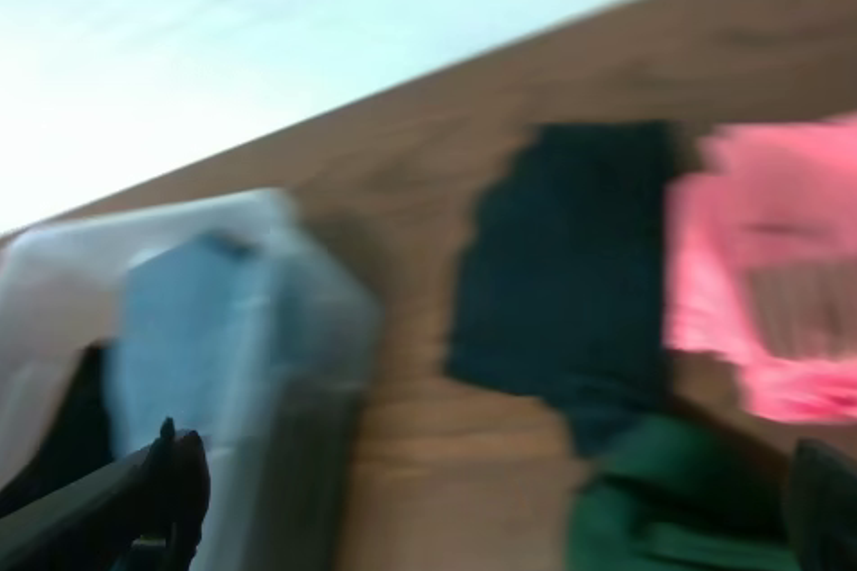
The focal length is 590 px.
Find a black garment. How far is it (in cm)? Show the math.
Position in the image: (555, 341)
Endpoints: (556, 405), (565, 124)
Size in pixels = √((565 − 556)² + (405 − 124)²) = 281 px
True size ≈ 18.9 cm
Distance = focal length × true size / size in pixels = 590 × 18.9 / 281 = 39.7 cm
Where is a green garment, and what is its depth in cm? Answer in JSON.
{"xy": [674, 525], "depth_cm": 29.7}
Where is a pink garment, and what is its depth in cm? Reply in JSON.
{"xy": [850, 179], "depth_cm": 31.5}
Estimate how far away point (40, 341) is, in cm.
44.1
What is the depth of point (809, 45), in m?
0.396
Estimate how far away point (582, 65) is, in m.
0.471
